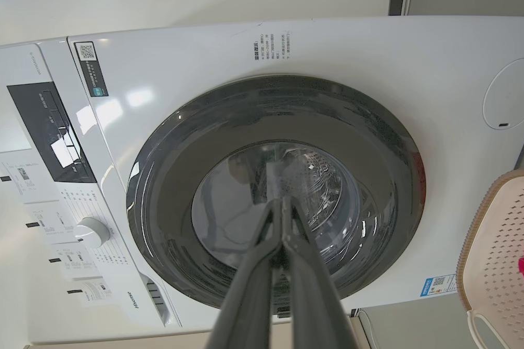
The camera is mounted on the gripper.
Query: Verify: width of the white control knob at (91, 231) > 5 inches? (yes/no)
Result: No
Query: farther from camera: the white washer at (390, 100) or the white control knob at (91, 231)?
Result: Of the white washer at (390, 100) and the white control knob at (91, 231), the one sitting further away is the white control knob.
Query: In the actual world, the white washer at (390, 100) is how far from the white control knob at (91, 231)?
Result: A string stretched from the white washer at (390, 100) to the white control knob at (91, 231) would measure 0.577 metres.
